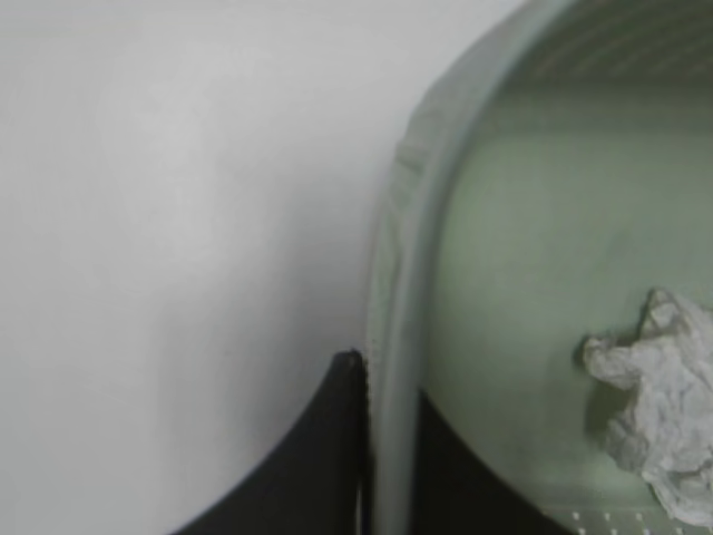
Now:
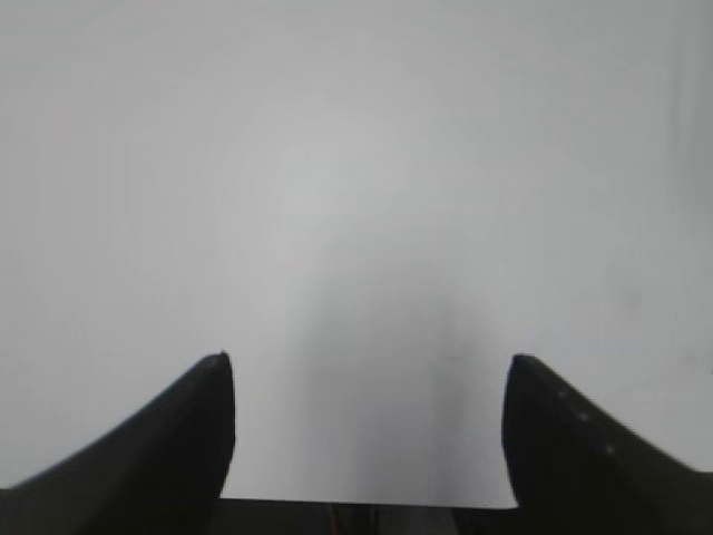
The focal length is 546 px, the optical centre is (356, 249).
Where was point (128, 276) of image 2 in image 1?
out of view
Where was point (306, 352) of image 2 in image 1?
out of view
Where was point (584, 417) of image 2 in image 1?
on the gripper
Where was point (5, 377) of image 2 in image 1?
out of view
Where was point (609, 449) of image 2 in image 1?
on the gripper
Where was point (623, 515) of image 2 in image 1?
on the gripper
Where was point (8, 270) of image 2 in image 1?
out of view
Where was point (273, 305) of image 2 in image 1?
out of view
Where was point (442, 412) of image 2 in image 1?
out of view
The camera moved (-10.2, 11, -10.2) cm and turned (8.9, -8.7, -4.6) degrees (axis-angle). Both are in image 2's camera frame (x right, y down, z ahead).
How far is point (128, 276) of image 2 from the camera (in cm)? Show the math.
In image 1: out of view, so can't triangulate
Estimated depth ≈ 31.0 cm
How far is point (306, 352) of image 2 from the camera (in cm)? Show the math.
In image 1: out of view, so can't triangulate
Estimated depth ≈ 31.1 cm
